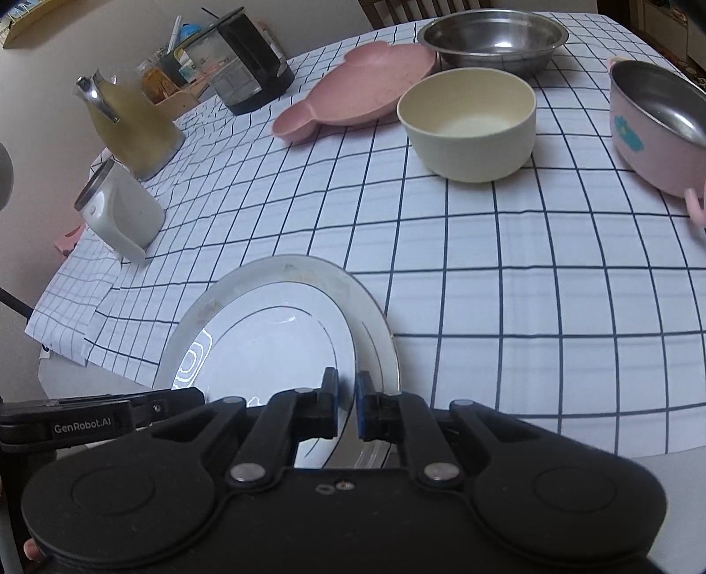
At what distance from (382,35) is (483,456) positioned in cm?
66.9

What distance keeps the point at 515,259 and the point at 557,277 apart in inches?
1.28

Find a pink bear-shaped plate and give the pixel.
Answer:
[362, 88]

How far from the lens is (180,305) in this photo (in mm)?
327

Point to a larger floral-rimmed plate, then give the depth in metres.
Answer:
(375,331), 0.170 metres

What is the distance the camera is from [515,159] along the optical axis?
20.6 centimetres

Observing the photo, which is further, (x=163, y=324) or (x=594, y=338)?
(x=163, y=324)

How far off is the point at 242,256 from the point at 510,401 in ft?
0.887

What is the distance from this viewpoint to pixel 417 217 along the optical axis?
0.821 feet

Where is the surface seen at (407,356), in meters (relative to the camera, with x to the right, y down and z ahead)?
(0.039, 0.035, 0.205)

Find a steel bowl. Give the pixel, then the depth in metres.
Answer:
(493,39), 0.312 metres

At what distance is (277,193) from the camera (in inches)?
13.49

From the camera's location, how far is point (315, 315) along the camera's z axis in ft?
0.616

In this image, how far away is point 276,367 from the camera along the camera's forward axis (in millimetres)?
190

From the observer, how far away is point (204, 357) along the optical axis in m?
0.217

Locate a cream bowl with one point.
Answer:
(467, 128)

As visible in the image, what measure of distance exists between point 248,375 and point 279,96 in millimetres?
496

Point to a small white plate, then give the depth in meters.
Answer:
(269, 348), 0.198 meters

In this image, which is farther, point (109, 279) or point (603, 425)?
point (109, 279)

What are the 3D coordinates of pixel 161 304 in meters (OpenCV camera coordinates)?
(-0.219, 0.004, 0.348)

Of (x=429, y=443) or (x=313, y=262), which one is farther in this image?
(x=313, y=262)

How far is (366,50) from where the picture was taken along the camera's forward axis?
1.290 feet

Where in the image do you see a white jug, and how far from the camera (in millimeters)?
(118, 212), 360 millimeters
